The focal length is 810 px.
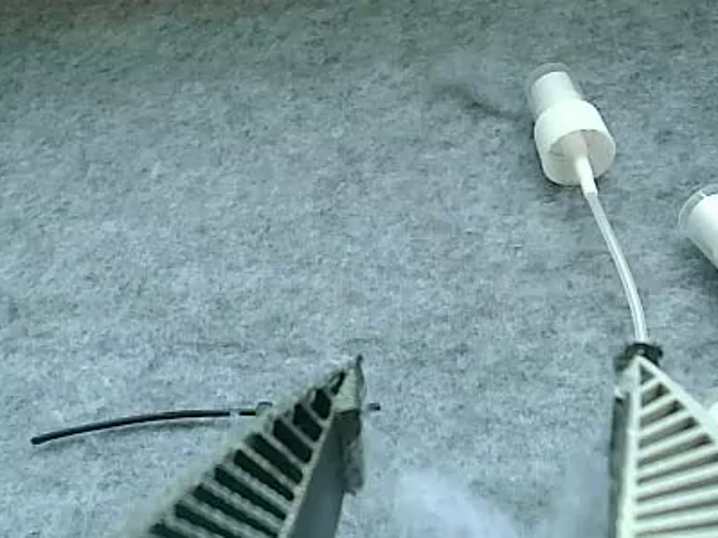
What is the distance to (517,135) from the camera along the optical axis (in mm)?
279

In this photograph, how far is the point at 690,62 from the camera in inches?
10.99

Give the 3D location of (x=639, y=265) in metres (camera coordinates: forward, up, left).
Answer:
(0.235, 0.001, -0.082)

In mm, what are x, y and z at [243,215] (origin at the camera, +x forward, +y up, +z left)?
(292, 19, 41)

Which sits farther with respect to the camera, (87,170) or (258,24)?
(258,24)

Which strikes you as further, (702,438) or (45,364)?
(45,364)

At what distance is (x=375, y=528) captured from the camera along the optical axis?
0.685 feet

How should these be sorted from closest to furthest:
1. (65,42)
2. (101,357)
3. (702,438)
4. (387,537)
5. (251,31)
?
(702,438)
(387,537)
(101,357)
(251,31)
(65,42)

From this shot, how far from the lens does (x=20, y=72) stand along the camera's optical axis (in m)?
0.387

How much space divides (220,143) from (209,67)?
1.97 inches

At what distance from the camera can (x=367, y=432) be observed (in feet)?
0.741

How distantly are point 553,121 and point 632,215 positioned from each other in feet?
0.124

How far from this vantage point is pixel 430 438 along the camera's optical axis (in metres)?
0.220

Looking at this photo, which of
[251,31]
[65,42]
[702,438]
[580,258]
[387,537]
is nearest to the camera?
[702,438]

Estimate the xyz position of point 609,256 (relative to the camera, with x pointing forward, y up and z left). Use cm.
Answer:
(24.0, 0.4, -7.4)

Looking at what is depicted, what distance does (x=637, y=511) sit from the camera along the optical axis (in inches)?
3.65

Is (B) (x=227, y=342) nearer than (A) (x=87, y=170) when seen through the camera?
Yes

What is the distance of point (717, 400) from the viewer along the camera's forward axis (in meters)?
0.203

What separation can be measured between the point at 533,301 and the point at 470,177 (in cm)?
5.6

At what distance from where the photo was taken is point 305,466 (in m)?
0.112

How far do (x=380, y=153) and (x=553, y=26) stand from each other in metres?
0.086

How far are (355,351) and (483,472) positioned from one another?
0.179 feet
